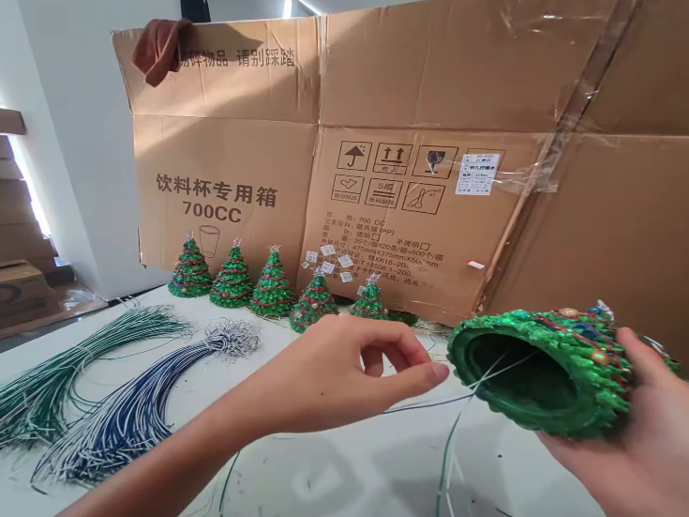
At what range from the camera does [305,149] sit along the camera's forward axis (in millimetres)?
569

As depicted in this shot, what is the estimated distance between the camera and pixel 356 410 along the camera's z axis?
0.571 feet

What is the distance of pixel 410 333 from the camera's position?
0.761 feet

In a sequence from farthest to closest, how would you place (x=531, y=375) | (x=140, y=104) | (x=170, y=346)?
(x=140, y=104)
(x=170, y=346)
(x=531, y=375)

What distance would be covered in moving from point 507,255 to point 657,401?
0.36 m

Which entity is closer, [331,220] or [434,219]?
[434,219]

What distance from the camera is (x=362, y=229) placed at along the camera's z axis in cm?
58.1

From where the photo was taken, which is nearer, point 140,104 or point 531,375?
point 531,375

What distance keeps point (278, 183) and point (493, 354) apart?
544mm

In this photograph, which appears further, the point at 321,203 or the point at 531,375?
the point at 321,203

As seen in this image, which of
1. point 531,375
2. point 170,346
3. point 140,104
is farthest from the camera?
point 140,104

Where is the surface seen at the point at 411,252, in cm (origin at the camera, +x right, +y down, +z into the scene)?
(12.4, -1.6, 55.8)

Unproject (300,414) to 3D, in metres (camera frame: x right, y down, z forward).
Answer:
(-0.024, 0.114, 0.166)

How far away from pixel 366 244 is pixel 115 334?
0.49m

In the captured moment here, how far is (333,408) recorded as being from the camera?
6.69 inches

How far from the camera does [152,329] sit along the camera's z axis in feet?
1.73

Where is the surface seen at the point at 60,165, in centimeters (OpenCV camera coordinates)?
(-124.3, -54.4, 122.9)

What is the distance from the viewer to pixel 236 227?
67.7 cm

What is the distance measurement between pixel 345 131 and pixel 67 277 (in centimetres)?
237.8

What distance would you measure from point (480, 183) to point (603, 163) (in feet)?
0.49

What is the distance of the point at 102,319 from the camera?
568 millimetres

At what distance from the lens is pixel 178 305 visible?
0.63m

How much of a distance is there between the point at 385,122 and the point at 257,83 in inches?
10.34
